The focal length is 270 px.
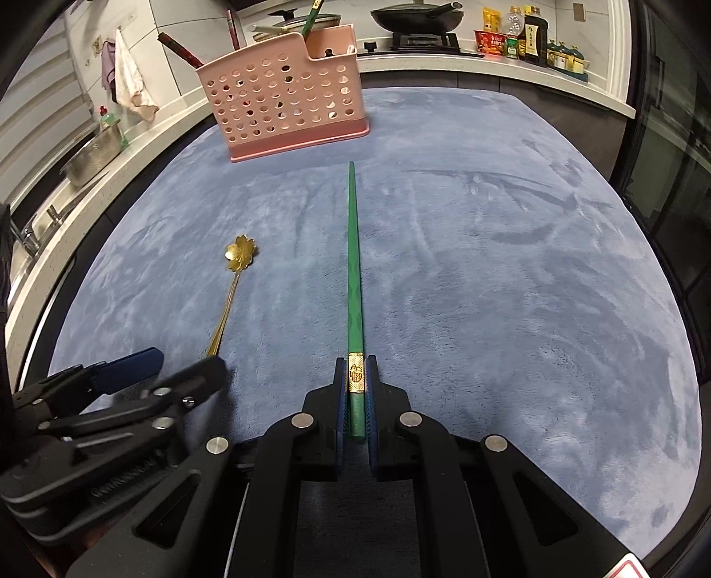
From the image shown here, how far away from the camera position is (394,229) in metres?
0.18

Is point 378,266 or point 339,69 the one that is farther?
point 339,69

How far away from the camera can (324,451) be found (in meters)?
0.07

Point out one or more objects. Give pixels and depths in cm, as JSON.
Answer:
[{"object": "green chopstick", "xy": [354, 267], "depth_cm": 16.5}]

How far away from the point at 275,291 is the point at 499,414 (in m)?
0.14

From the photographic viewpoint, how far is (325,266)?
0.17 m

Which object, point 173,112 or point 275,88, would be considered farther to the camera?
point 173,112

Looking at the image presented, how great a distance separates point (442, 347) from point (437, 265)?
2.10 inches

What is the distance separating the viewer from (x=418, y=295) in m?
0.15

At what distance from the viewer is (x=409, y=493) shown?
0.313 ft

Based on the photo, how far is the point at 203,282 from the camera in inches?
7.33

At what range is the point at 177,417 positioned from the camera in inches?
3.24

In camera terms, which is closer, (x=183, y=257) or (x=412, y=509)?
(x=412, y=509)

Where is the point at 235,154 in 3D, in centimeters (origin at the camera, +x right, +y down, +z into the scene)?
(-16.0, -18.9, 29.8)

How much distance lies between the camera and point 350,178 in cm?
22.7

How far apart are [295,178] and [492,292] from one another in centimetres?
20.4

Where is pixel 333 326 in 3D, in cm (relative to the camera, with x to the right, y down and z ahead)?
(-1.3, 1.5, 14.9)

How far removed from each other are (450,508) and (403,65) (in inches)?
30.76
